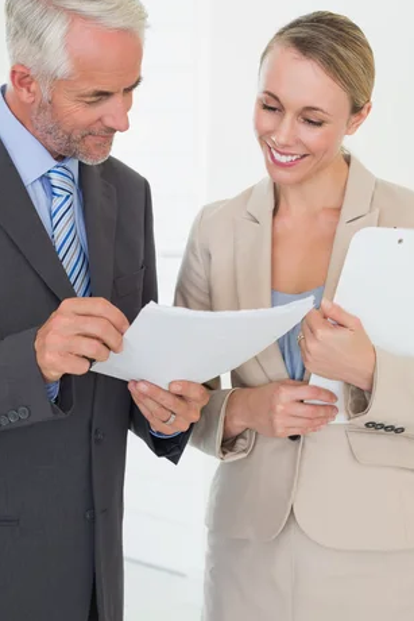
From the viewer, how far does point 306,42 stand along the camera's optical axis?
192 cm

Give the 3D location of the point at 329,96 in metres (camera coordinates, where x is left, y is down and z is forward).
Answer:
(-0.22, -0.38, 1.92)

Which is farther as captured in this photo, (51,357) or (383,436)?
(383,436)

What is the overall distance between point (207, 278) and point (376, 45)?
70.4 inches

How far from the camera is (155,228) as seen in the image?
4.40 metres

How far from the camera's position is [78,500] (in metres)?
1.83

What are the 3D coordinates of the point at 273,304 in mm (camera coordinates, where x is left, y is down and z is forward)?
(-122, -11, 1990)

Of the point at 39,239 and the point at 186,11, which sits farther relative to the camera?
the point at 186,11

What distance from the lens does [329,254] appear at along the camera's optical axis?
201 centimetres

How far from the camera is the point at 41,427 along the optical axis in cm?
181

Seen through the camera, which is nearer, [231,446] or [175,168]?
[231,446]

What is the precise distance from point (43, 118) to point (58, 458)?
57 cm

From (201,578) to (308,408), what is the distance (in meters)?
2.71

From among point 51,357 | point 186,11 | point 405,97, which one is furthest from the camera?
point 186,11

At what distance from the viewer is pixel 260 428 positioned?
1.92 metres

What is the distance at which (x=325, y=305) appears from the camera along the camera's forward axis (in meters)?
1.74

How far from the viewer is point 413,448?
196 cm

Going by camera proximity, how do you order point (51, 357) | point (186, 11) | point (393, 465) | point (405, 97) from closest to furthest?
point (51, 357) < point (393, 465) < point (405, 97) < point (186, 11)

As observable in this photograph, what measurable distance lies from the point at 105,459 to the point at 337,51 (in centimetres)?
83

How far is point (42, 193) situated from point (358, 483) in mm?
748

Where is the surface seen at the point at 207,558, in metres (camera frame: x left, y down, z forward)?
(0.00, 0.47, 2.08)

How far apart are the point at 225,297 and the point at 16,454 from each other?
51cm

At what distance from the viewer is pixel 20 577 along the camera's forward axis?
1787 mm
